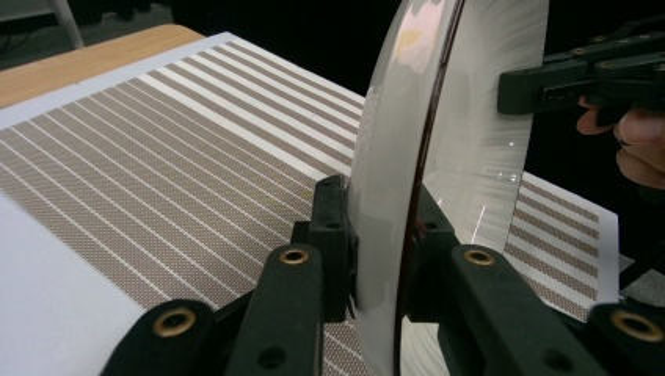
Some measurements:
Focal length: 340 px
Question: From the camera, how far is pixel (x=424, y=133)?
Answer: Judging by eye, pixel (x=424, y=133) is 6.7 centimeters from the camera.

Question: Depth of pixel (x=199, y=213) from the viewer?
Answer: In camera coordinates, pixel (x=199, y=213) has a depth of 24.6 centimeters.

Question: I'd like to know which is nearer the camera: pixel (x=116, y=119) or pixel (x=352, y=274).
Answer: Between pixel (x=116, y=119) and pixel (x=352, y=274), the one that comes first in depth is pixel (x=352, y=274).

